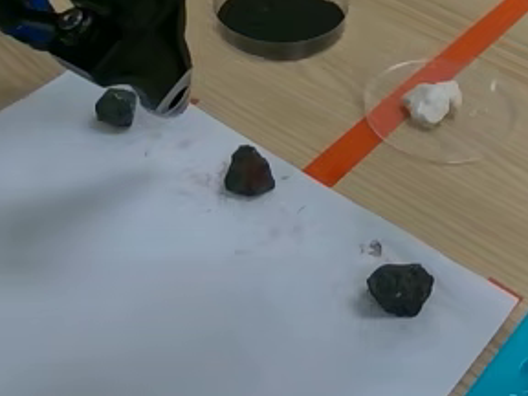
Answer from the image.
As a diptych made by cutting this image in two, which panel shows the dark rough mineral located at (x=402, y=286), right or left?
right

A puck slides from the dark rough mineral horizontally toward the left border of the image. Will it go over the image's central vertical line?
yes

